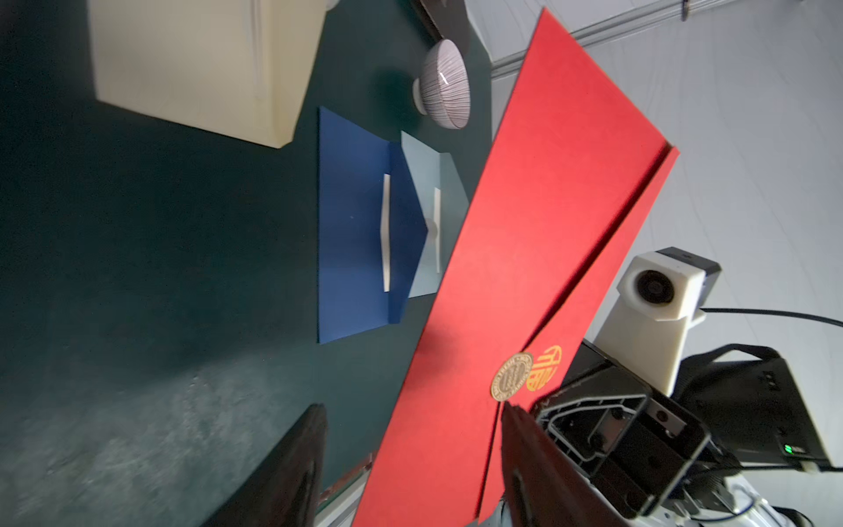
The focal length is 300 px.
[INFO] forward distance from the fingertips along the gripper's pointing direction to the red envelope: 4 centimetres
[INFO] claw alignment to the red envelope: 5 centimetres right, 7 centimetres up
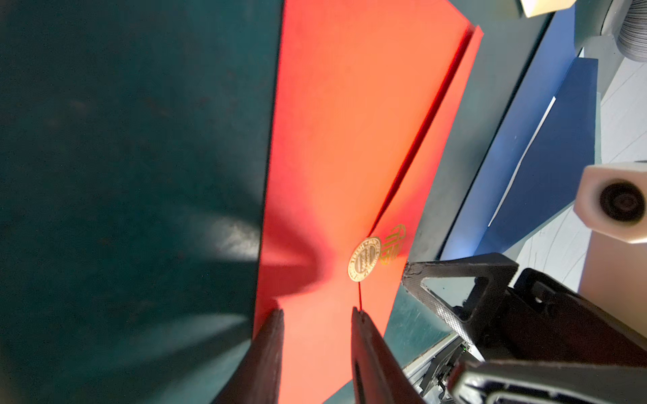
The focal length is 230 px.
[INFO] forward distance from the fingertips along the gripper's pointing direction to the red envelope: 3 centimetres
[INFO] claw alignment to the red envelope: 2 centimetres right, 9 centimetres up
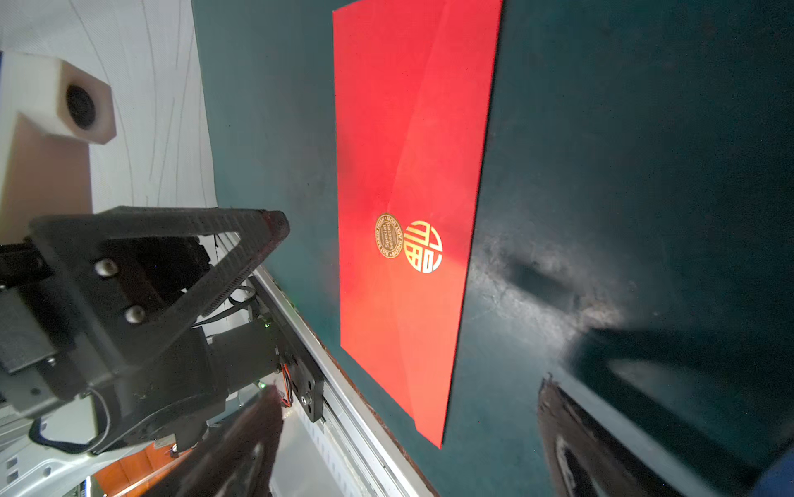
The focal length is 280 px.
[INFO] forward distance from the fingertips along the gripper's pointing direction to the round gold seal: 9 centimetres
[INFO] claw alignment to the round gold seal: 1 centimetre left, 2 centimetres up
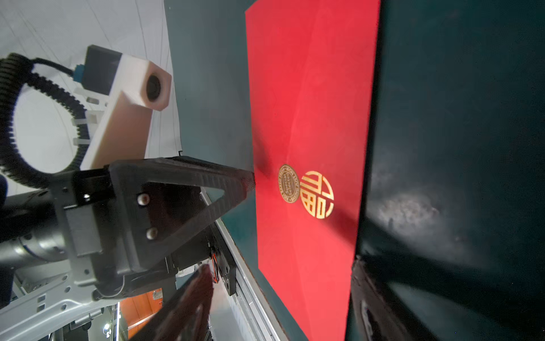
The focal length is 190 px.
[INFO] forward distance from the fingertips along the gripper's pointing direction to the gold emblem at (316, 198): 3 centimetres
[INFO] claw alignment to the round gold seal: 1 centimetre right, 2 centimetres up
